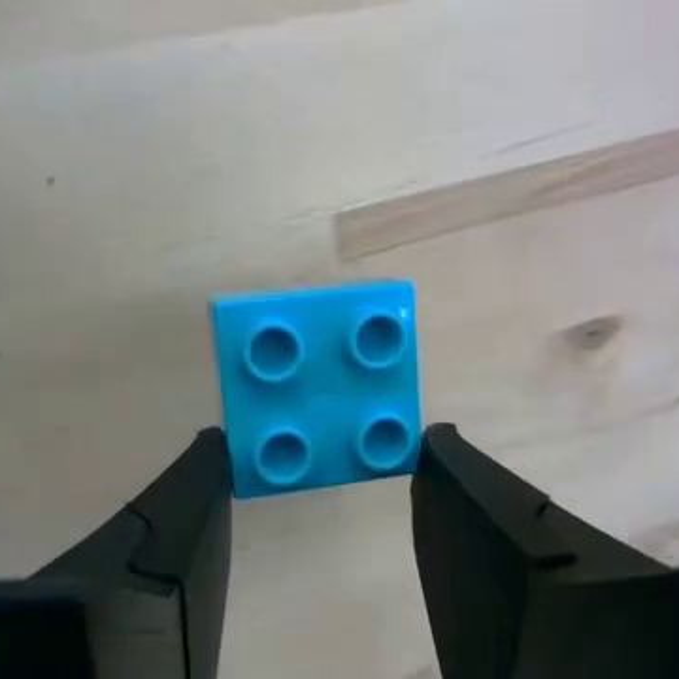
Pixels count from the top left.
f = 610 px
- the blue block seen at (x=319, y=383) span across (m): 0.03
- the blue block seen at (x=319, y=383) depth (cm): 9
